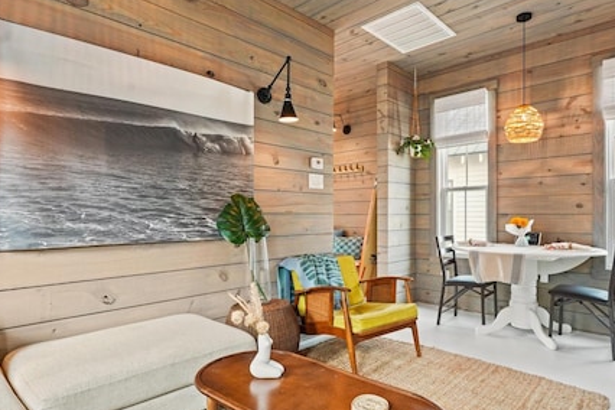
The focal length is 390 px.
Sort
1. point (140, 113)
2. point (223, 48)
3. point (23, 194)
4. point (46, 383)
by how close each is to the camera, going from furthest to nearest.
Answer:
1. point (223, 48)
2. point (140, 113)
3. point (23, 194)
4. point (46, 383)

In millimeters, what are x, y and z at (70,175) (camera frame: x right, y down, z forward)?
(-1287, -157, 2266)

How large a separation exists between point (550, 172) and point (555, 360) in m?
1.89

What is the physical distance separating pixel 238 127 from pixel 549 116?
10.2 ft

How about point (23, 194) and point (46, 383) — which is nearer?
point (46, 383)

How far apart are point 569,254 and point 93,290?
11.1 ft

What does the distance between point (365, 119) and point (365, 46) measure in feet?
4.56

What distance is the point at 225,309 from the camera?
2933 mm

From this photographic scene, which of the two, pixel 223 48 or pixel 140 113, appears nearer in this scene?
pixel 140 113

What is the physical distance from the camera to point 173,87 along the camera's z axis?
2690 mm

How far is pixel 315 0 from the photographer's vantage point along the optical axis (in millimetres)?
3305

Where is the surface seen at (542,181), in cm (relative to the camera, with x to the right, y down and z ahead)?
(244, -25, 384)

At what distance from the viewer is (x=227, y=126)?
2.95m

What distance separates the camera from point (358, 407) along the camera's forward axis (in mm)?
1242

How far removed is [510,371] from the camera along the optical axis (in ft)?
8.61

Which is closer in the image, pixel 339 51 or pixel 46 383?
pixel 46 383

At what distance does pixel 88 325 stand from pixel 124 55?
160cm

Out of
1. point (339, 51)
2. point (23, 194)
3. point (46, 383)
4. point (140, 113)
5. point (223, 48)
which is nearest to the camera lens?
point (46, 383)

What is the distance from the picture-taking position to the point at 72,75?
2301 mm

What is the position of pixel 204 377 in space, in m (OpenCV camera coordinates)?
(-0.41, 0.70, 1.59)

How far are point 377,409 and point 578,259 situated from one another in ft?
9.13

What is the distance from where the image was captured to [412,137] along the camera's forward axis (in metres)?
4.75

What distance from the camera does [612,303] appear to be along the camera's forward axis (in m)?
2.85
